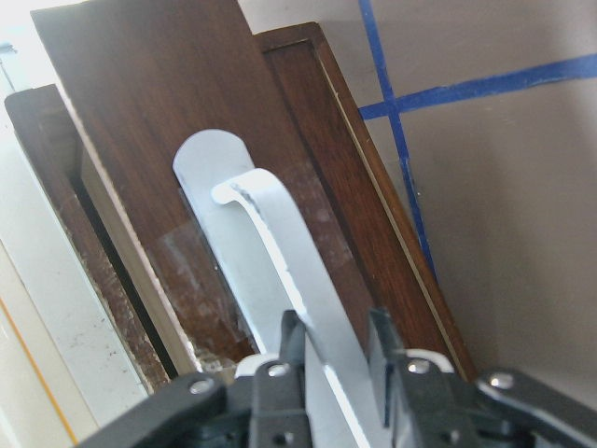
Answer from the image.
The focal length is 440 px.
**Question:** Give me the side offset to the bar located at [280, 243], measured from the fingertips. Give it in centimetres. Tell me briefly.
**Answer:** From here, 1.9 cm to the left.

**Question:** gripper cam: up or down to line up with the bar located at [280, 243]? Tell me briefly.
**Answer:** That's a move up.

